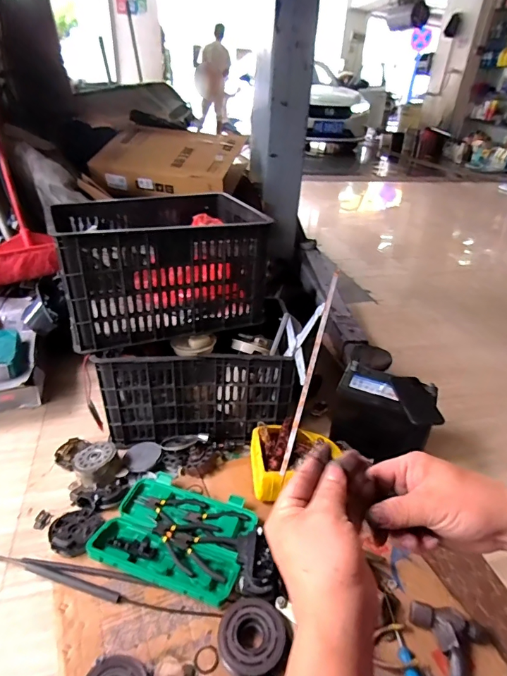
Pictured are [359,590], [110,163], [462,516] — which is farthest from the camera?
[110,163]

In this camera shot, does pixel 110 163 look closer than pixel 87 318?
No

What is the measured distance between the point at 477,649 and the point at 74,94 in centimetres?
265.9

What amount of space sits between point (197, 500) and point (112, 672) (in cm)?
33.4

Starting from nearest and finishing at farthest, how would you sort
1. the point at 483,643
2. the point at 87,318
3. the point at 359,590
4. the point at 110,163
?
1. the point at 359,590
2. the point at 483,643
3. the point at 87,318
4. the point at 110,163

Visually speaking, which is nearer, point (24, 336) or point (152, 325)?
point (152, 325)

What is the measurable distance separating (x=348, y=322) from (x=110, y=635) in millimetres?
1162

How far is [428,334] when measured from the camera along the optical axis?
184.2 cm

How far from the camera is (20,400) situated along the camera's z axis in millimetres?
1234

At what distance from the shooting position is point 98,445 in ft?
3.310

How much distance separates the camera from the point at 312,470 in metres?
0.341

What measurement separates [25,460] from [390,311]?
1.602 metres

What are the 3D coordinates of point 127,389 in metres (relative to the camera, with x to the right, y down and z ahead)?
(-0.310, 0.126, 1.008)

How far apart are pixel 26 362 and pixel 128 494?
538 millimetres

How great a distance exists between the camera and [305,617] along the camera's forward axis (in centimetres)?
25.8

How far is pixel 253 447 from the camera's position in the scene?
1.010 meters

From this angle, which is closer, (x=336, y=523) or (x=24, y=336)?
(x=336, y=523)

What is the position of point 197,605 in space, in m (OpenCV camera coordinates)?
(-0.102, 0.489, 0.749)

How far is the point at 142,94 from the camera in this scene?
2307 mm

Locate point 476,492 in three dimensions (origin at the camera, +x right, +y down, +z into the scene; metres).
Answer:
(0.184, 0.128, 0.339)

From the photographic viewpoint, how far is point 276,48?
152.7 centimetres

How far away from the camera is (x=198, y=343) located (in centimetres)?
107.7

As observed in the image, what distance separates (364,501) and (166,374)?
2.381 ft
